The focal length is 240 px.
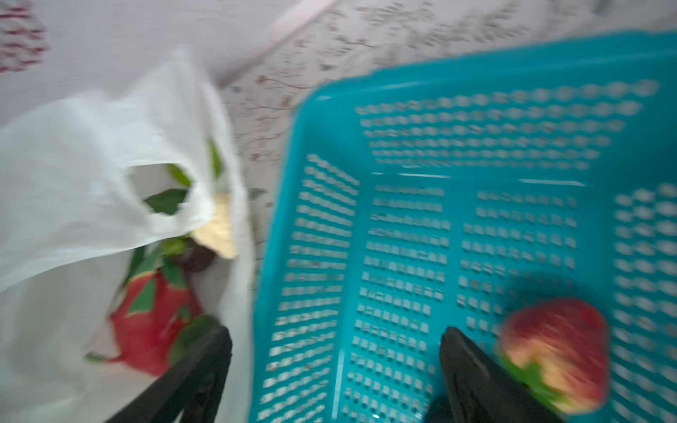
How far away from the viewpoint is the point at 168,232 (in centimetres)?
22.2

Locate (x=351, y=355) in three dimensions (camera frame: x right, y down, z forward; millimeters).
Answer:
(17, 139, 241)

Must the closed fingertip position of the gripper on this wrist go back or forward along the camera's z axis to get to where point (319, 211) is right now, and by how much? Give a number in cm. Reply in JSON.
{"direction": "forward", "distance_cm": 12.2}

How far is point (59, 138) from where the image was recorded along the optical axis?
191 mm

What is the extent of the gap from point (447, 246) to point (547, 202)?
8.4cm

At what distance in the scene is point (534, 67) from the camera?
0.131 m

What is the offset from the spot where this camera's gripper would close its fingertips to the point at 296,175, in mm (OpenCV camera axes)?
(-32, -76, 98)

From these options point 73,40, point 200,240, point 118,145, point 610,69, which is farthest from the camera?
point 73,40

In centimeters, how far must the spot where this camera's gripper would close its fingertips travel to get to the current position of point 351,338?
16.7

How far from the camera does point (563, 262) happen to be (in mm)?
185

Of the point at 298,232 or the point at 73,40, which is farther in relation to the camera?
the point at 73,40

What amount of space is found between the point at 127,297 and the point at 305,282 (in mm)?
243

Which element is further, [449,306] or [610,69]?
[449,306]

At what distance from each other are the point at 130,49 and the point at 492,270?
587 mm

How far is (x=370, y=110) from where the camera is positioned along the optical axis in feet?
0.615

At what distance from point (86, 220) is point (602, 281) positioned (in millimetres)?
411

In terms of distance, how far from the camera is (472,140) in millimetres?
188

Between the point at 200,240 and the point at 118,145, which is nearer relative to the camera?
the point at 118,145

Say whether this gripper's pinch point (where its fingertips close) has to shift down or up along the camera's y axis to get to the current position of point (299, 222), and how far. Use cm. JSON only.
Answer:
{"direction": "up", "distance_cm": 4.0}

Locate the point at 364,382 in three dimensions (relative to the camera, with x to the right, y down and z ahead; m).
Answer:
(0.028, 0.157, 0.231)

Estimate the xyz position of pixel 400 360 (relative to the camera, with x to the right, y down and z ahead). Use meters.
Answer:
(0.060, 0.131, 0.221)

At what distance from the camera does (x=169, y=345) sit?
0.892 feet

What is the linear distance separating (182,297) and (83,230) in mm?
136

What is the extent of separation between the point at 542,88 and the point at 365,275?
0.639 feet

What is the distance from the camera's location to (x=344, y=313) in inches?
9.85

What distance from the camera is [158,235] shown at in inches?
8.59

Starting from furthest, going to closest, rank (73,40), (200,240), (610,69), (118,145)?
(73,40) > (200,240) > (118,145) > (610,69)
